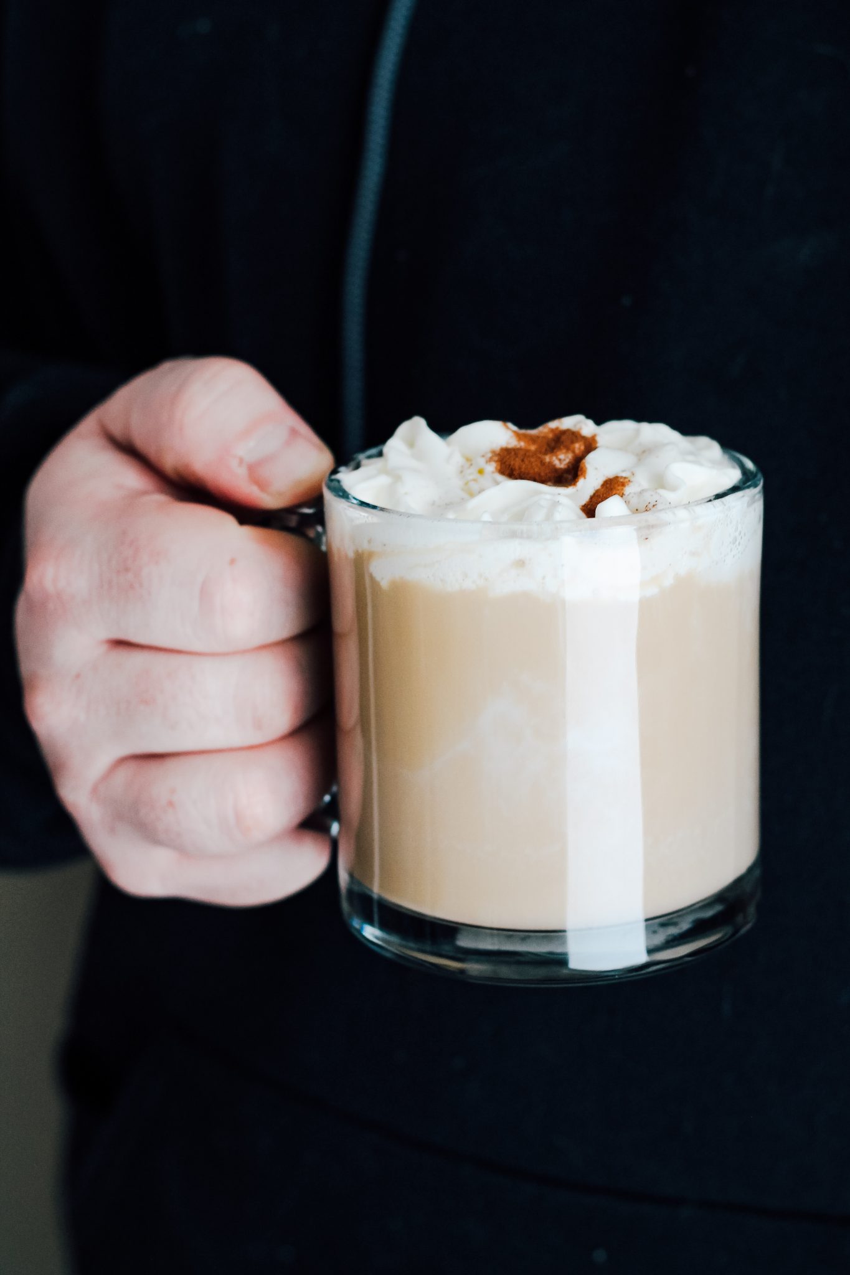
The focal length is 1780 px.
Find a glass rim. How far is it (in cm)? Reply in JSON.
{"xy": [575, 526], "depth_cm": 31.3}
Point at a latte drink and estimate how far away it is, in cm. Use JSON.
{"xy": [548, 696], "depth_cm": 32.5}
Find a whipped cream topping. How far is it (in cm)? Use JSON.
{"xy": [566, 485], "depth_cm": 33.5}
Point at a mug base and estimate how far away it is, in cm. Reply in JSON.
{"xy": [552, 944], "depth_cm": 33.8}
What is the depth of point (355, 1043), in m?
0.463
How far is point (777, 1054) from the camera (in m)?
0.420
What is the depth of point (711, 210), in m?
0.400
